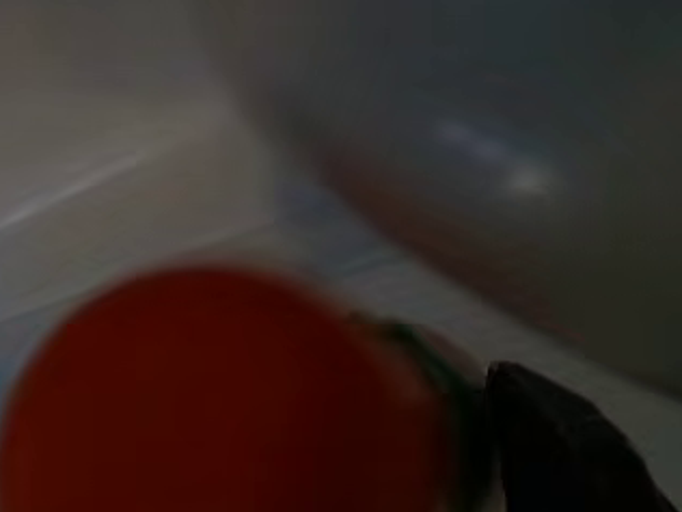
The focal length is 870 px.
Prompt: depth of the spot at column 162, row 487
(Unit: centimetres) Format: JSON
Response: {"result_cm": 6.4}

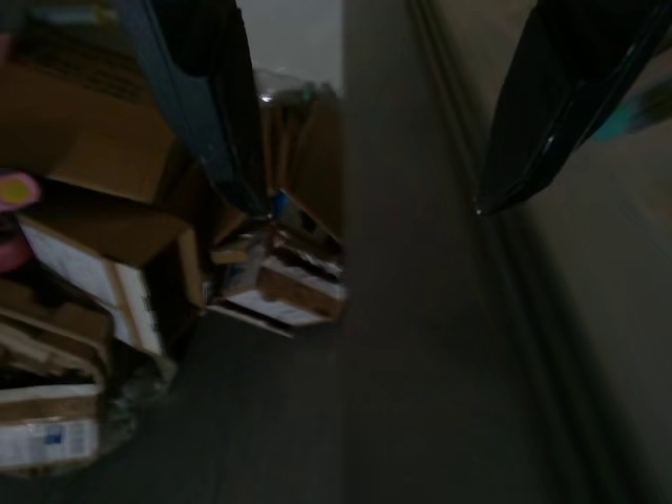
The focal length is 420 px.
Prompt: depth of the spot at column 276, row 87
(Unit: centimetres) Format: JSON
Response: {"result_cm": 83.2}

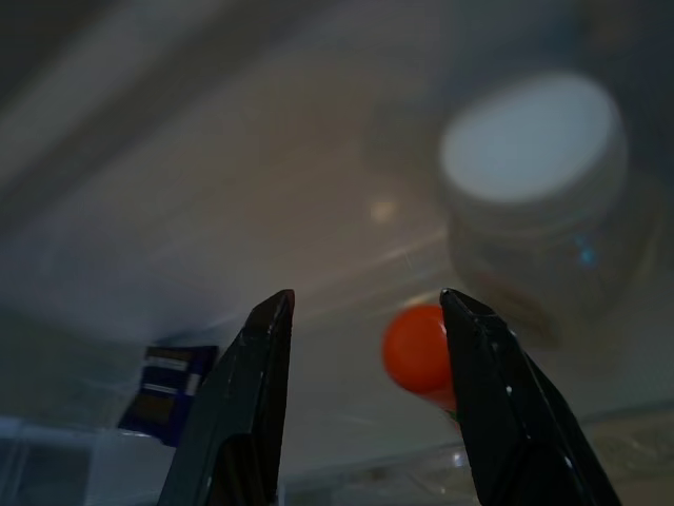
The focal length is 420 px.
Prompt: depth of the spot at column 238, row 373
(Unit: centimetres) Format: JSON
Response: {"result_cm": 7.6}

